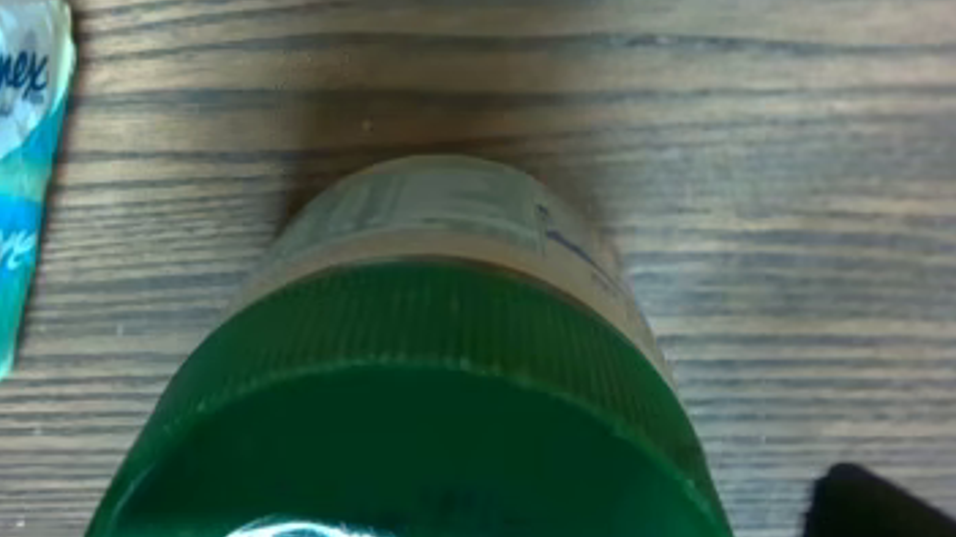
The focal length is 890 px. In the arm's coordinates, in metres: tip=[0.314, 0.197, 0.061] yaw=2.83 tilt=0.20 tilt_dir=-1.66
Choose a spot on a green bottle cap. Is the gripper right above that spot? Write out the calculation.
Green bottle cap: pixel (418, 497)
Spot straight below the gripper: (407, 505)
Gap right in the image ≈ 0.001 m
Gap up in the image ≈ 0.012 m
Image right, in the arm's axes = (cos(yaw), sin(yaw)) = (cos(2.83), sin(2.83)) = (-0.952, 0.307)
Image up, in the arm's axes = (-sin(yaw), cos(yaw)) = (-0.307, -0.952)
Move = gap right × image right + gap up × image up = 0.001 × (-0.952, 0.307) + 0.012 × (-0.307, -0.952) = (-0.005, -0.011) m
Goal = tip + move = (0.314, 0.197) + (-0.005, -0.011) = (0.309, 0.186) m
Distance to move = √((-0.005)² + (-0.011)²) = 0.012 m
Lined up (within 0.02 m)? 0.012 < 0.02, so yes
